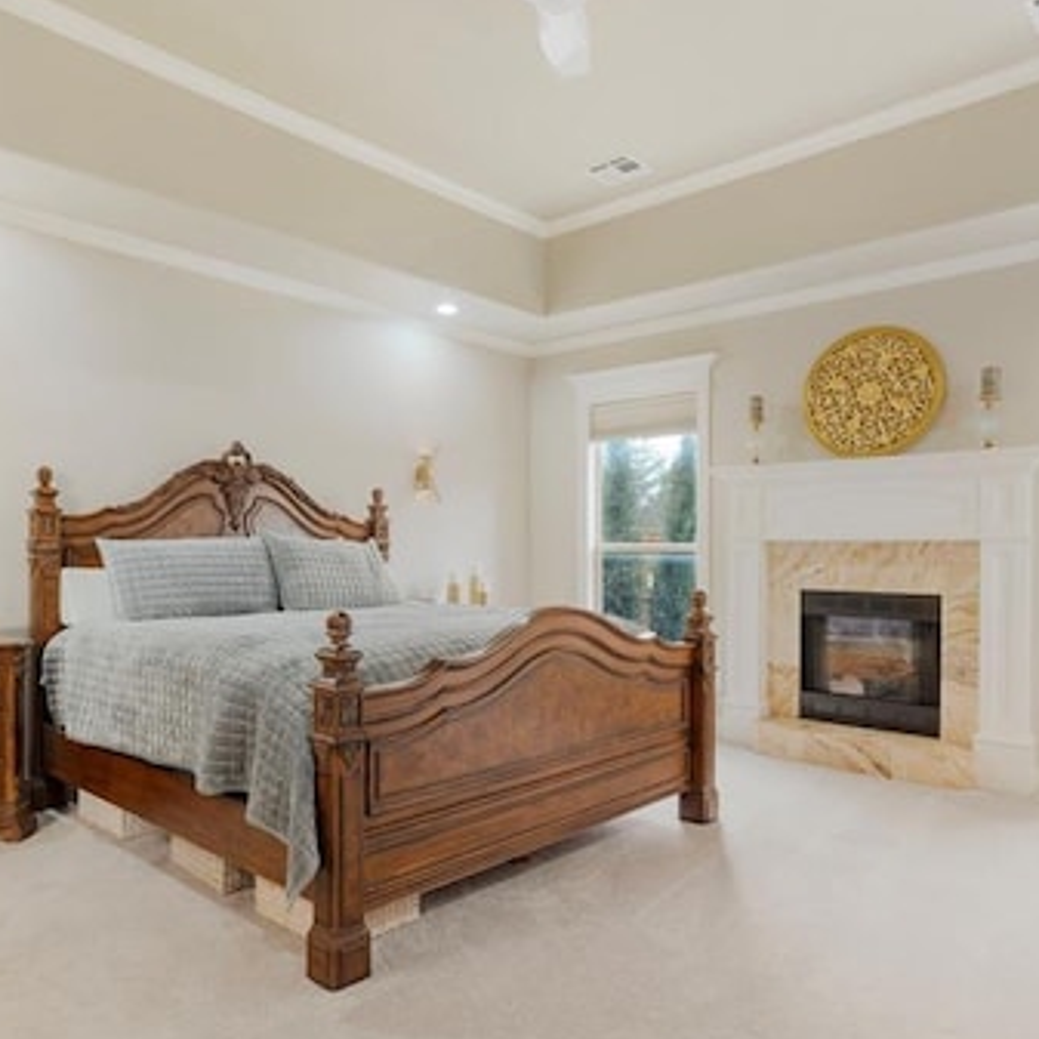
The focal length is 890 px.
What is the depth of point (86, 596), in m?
4.02
